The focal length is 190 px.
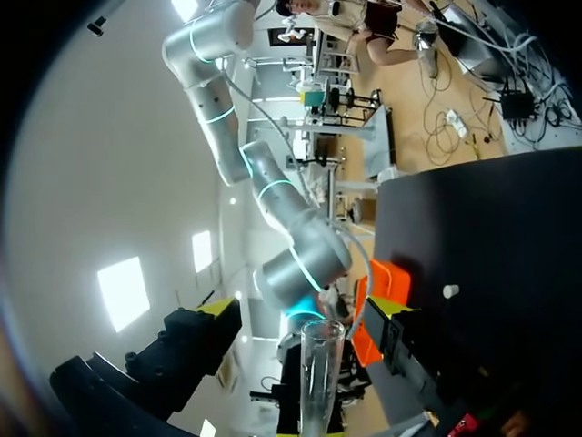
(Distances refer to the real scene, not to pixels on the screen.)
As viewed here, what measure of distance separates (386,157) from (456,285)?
188.1 centimetres

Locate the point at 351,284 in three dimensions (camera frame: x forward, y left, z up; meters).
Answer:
(3.387, -0.937, -1.046)

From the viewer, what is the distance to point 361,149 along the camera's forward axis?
112.03 inches

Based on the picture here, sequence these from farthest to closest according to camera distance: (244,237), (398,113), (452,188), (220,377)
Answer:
(244,237) → (220,377) → (398,113) → (452,188)

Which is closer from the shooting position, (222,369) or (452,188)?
(452,188)

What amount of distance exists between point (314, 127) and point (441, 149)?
148.4 centimetres

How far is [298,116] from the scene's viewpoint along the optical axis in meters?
5.023

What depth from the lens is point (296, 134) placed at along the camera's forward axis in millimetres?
4945

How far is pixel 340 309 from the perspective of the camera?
6.657ft

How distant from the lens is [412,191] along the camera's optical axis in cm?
41.5

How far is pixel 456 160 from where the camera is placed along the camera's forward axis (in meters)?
0.918

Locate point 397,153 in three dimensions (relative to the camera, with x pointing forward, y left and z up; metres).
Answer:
(1.725, -1.010, 0.775)

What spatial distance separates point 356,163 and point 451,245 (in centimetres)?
313.7

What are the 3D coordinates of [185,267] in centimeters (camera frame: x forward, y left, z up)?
(240.5, 167.6, -57.0)

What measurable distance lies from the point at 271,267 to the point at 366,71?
10.801 ft

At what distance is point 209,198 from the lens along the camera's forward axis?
324.7cm

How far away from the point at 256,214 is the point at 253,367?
4.511m

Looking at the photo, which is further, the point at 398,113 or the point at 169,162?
the point at 169,162

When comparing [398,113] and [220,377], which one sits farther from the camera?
[220,377]

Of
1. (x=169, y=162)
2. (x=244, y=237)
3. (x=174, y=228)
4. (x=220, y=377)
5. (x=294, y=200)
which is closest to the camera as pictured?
(x=294, y=200)

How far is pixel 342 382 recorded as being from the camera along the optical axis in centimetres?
120.6

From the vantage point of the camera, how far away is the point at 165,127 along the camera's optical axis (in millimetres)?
1716

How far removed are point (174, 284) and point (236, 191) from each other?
9.790ft
